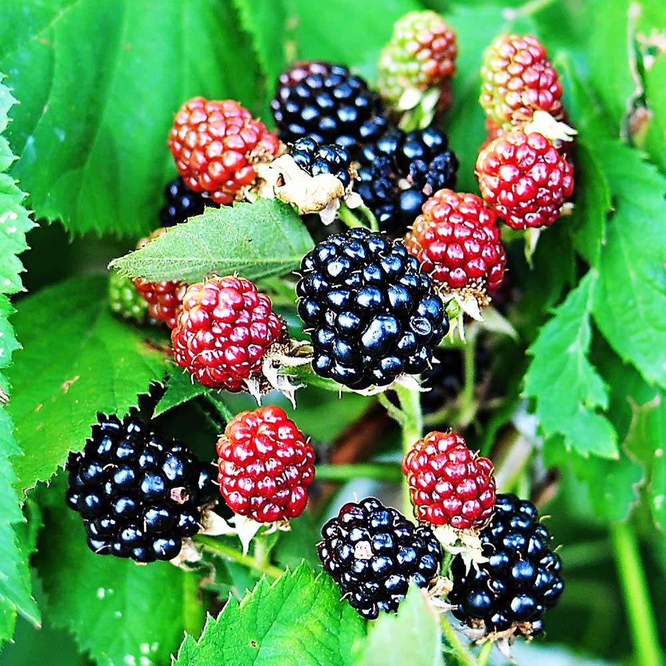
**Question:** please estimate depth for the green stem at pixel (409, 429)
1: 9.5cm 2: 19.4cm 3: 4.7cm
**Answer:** 2

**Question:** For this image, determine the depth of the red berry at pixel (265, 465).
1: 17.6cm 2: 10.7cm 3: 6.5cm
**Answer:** 1

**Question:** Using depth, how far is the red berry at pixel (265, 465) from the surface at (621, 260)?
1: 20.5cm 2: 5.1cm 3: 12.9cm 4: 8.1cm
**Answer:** 4

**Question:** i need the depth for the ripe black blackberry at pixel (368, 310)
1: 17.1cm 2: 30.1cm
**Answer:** 1

